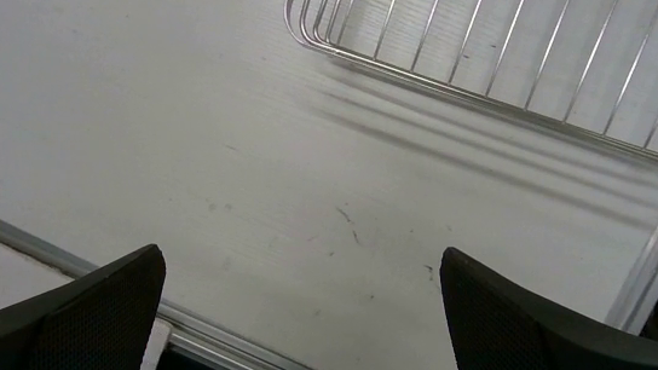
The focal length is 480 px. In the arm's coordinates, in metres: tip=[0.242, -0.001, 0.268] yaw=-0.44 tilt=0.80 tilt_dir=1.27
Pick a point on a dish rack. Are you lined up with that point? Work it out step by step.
Dish rack: at (554, 19)
Going straight down, the gripper lands at: (357, 195)
Error right in the picture ~ 0.150 m
Error up in the picture ~ 0.140 m
Picture right, in the arm's axes = (cos(yaw), sin(yaw)) = (cos(-0.44), sin(-0.44)) = (0.905, -0.426)
Picture up, in the arm's axes = (-sin(yaw), cos(yaw)) = (0.426, 0.905)
Move = error right * picture right + error up * picture up = 0.150 * (0.905, -0.426) + 0.140 * (0.426, 0.905) = (0.195, 0.063) m
Target = tip + move = (0.242, -0.001) + (0.195, 0.063) = (0.437, 0.062) m
Distance to move = sqrt(0.195**2 + 0.063**2) = 0.205 m
Lined up (within 0.02 m)? 0.205 >= 0.02, so no
